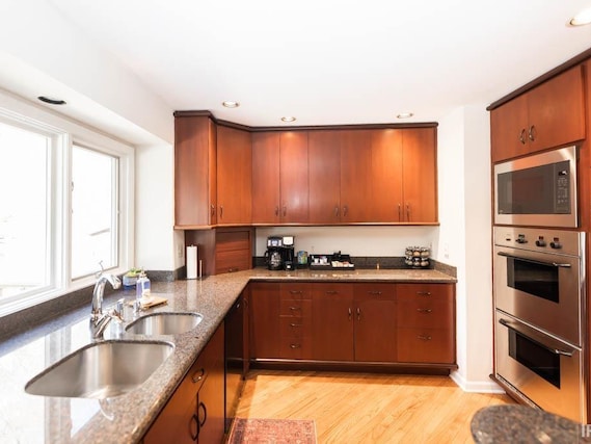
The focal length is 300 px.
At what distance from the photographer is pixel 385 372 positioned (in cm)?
282

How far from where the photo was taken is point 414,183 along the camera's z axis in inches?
119

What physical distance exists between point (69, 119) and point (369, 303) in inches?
104

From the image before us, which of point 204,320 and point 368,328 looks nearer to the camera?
point 204,320

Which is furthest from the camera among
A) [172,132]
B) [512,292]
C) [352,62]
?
[172,132]

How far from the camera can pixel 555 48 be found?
170 centimetres

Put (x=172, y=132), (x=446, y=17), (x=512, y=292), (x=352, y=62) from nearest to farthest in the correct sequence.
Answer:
1. (x=446, y=17)
2. (x=352, y=62)
3. (x=512, y=292)
4. (x=172, y=132)

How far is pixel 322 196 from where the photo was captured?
3124mm

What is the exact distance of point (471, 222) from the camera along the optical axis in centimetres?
251

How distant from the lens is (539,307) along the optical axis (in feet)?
6.64

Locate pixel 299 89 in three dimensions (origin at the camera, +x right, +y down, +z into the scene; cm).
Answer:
(3, -98, 225)

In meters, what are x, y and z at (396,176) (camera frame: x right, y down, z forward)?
(1.02, -0.46, 3.05)

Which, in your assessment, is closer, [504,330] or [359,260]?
[504,330]

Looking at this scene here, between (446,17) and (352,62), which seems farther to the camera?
(352,62)

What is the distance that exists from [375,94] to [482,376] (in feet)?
8.14

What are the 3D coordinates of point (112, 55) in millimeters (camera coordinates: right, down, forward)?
(-1058, -963, 1765)

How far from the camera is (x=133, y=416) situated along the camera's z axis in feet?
2.85

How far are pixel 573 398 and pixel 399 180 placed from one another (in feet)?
6.68

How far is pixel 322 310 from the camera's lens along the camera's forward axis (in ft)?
9.17

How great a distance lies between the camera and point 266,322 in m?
2.83

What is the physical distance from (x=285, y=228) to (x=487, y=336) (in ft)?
7.09

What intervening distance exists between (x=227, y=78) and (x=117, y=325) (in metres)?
1.67

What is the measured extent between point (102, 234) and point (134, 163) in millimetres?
677
